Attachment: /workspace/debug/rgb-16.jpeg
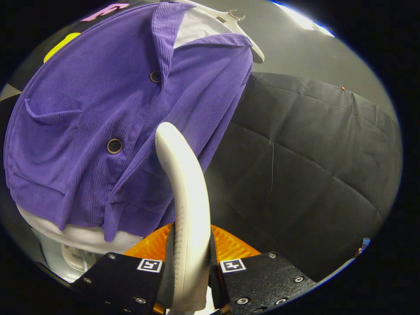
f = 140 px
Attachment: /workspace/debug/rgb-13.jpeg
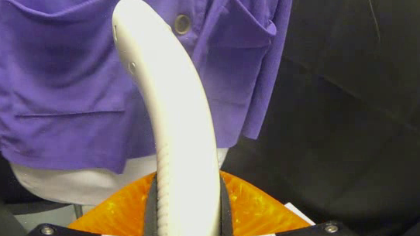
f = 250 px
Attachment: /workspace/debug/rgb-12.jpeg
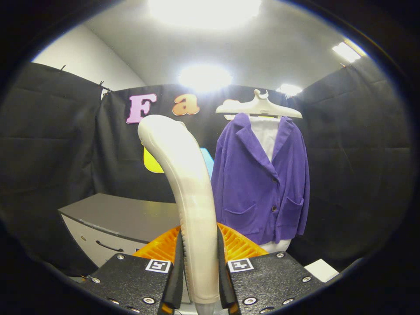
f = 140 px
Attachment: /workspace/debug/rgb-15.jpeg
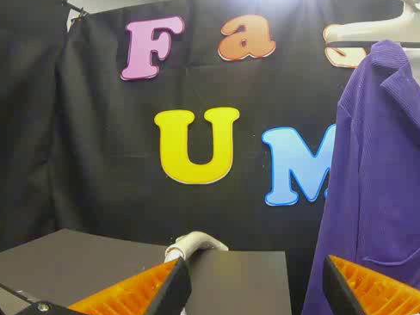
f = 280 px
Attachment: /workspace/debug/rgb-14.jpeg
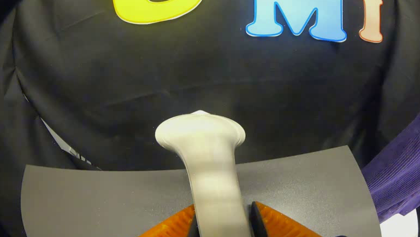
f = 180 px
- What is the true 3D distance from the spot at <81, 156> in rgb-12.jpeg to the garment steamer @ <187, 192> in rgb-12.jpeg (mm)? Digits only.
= 1202
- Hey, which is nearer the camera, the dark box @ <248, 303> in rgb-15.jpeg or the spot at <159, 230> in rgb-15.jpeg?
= dark box @ <248, 303> in rgb-15.jpeg
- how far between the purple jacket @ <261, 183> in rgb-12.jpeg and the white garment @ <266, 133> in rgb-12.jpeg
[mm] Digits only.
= 207
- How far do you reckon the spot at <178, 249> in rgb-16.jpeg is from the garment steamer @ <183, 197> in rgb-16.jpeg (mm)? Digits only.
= 52
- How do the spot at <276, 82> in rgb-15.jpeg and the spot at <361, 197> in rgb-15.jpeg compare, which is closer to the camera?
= spot at <361, 197> in rgb-15.jpeg
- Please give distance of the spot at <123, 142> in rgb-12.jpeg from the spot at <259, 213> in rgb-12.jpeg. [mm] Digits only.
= 1051
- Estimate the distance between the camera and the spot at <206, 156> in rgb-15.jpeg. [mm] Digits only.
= 1029
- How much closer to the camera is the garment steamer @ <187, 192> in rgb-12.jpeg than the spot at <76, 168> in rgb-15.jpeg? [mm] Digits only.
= 901
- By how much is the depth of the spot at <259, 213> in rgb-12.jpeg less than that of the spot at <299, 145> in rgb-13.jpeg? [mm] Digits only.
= 282
